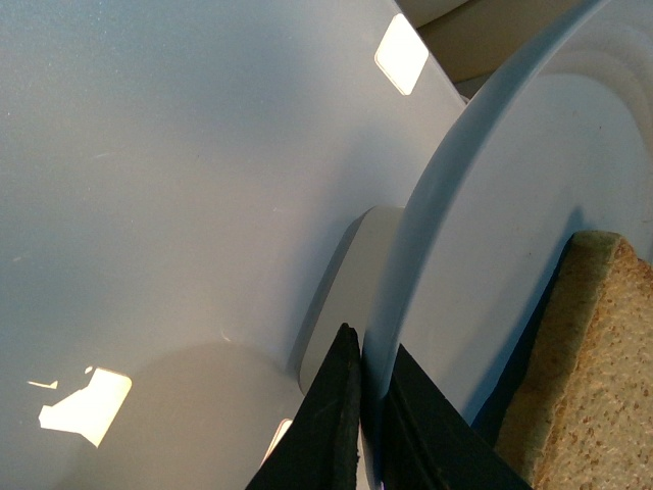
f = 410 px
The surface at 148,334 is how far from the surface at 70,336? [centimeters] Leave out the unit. 5.9
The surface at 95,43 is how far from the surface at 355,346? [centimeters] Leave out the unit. 34.5
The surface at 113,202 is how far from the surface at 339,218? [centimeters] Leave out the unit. 24.2
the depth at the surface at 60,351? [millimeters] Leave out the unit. 315
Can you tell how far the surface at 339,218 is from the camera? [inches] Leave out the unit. 19.0
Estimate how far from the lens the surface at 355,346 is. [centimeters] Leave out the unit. 8.7
